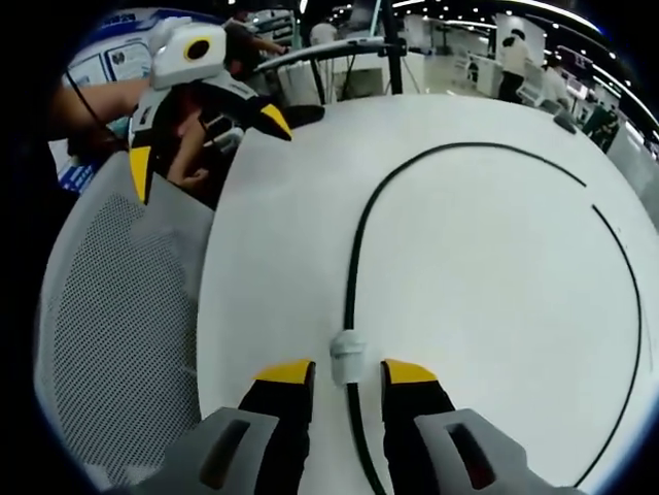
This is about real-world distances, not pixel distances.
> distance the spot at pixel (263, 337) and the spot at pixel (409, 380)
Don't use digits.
Eleven centimetres
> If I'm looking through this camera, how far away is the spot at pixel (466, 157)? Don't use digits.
Twenty-three centimetres
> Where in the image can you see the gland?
(346, 355)
